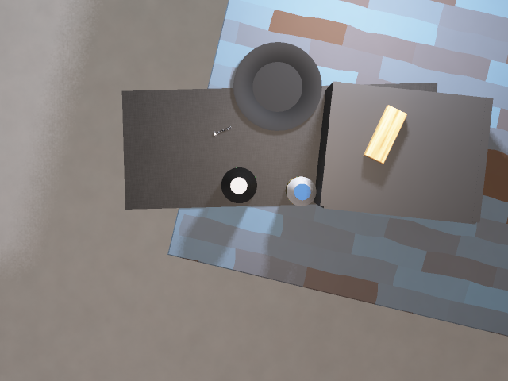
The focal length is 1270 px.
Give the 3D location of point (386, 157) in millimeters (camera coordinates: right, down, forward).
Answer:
(225, -56, 2160)

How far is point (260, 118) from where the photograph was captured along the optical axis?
2.42 metres

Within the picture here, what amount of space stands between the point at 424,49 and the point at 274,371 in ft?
4.06

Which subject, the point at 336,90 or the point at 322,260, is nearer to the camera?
the point at 336,90

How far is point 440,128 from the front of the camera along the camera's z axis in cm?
218.9

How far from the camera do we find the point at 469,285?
243.5 centimetres

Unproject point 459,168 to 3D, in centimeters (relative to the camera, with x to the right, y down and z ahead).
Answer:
(35.5, -3.8, 219.0)

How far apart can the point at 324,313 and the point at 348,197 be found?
48.05 inches

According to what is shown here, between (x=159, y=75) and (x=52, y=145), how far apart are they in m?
0.34

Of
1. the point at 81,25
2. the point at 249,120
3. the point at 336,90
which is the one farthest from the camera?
the point at 81,25

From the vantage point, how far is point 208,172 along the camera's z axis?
95.65 inches

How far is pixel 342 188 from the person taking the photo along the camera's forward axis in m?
2.19

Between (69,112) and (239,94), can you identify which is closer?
(239,94)

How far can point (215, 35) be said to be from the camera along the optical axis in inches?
132.24

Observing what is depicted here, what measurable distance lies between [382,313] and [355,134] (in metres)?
1.26

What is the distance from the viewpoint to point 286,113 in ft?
7.94

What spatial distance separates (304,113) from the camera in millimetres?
2415

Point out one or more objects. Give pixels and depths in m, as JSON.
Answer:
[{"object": "bottle", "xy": [239, 185], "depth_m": 2.257}]
